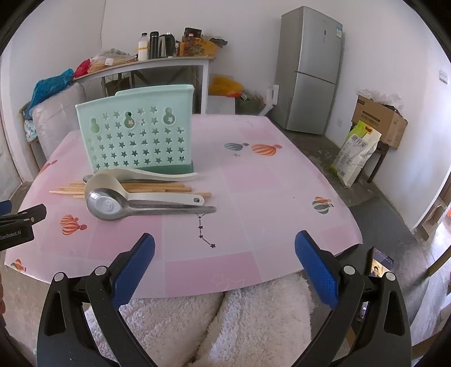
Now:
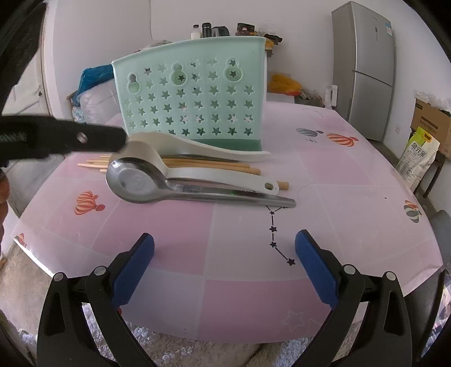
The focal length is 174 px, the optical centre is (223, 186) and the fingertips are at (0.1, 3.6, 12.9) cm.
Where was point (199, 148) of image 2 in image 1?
[147, 175]
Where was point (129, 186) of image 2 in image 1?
[103, 209]
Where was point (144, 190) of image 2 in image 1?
[114, 210]
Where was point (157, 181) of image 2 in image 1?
[121, 204]
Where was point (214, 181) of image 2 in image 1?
[160, 201]
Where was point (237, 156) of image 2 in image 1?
[174, 178]
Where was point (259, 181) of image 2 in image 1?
[190, 197]
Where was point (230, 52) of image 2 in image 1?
[167, 102]
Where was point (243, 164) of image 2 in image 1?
[179, 183]
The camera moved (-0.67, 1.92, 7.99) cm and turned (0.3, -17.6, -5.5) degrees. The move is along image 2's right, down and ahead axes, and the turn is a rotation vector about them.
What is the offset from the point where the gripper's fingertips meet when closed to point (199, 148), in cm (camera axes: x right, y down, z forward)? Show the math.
Same point in image 1: (147, 175)
Lens distortion: small
Without the rotation = (147, 175) rotated by (-0.3, 17.6, 5.5) degrees = (206, 173)
Parallax in y = 173 − 148 = 25 px
Pixels from centre = 173 − 186 = -13 px
Depth = (focal length × move down − pixels from centre × move ahead) / parallax = (174 × 1.92 − (-13) × 7.99) / 25 = (334.08 − (-103.87)) / 25 = 437.95 / 25 = 17.5 cm
Right of the camera ≈ -2.5 cm
Down from the camera ≈ -4.0 cm
From the fingertips = (right, down, depth) − fingertips = (-2.5, -4.0, 17.5) − (0.1, 3.6, 12.9) = (-2.6, -7.6, 4.6) cm
Is that point where the fingertips would close? no
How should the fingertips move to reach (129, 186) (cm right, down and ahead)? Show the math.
Same point in image 1: (103, 209)
Lens distortion: too large to triangulate
Depth ≈ 14.0 cm
Right of the camera ≈ -8.4 cm
Down from the camera ≈ 0.0 cm
From the fingertips = (right, down, depth) − fingertips = (-8.4, 0.0, 14.0) − (0.1, 3.6, 12.9) = (-8.5, -3.6, 1.1) cm
Is that point where the fingertips would close? no
